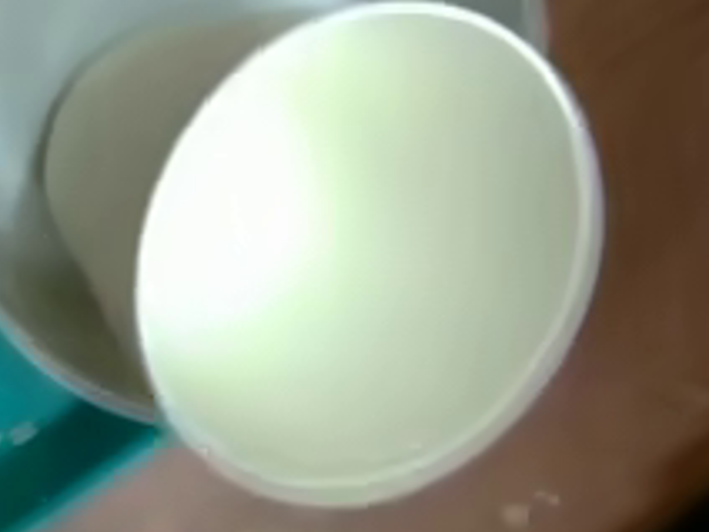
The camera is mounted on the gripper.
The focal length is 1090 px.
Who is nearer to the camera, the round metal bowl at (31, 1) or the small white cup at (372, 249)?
small white cup

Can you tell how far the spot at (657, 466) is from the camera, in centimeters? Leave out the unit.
34.2

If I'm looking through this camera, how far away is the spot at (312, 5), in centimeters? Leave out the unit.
23.9

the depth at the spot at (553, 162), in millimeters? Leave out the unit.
168

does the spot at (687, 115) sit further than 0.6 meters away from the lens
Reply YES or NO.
NO

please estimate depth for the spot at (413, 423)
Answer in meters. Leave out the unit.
0.173

